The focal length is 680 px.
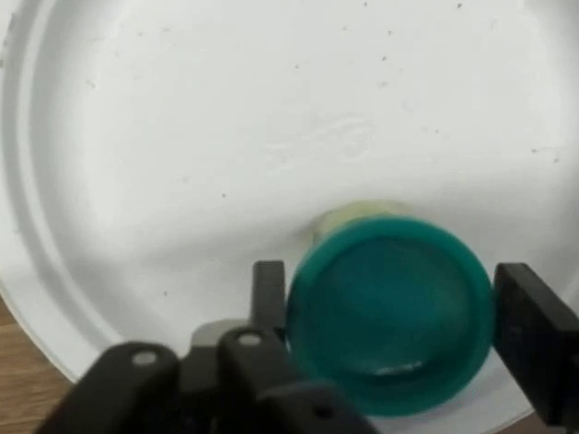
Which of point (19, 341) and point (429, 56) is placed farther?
point (19, 341)

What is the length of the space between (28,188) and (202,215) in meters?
0.06

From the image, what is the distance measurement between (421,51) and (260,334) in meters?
0.12

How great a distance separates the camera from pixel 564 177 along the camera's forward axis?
0.707 ft

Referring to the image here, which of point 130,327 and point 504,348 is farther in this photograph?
point 130,327

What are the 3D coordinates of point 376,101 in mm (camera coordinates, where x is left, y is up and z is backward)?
(-27, 36, -212)

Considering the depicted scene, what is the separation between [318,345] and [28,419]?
12.9 cm

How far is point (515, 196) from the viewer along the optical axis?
21.9cm

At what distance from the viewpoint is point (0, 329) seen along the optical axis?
0.23 meters

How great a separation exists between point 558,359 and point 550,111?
0.328 feet

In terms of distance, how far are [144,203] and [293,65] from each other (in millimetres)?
66

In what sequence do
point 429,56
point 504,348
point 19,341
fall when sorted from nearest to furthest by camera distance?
point 504,348 → point 429,56 → point 19,341

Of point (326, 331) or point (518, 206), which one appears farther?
point (518, 206)

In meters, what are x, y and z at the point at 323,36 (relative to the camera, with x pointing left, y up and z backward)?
(-0.010, 0.055, -0.207)

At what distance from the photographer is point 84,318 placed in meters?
0.22

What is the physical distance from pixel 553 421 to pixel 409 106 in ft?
0.35

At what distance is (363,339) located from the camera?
17.6 cm

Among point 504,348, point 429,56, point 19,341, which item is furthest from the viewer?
point 19,341

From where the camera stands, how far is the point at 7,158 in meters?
0.20

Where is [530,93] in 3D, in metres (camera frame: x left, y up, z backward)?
(-0.074, 0.038, -0.210)

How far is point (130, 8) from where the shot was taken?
0.671 feet

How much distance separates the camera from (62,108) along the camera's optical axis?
21.0 cm

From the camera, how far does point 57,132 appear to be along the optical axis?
211 millimetres
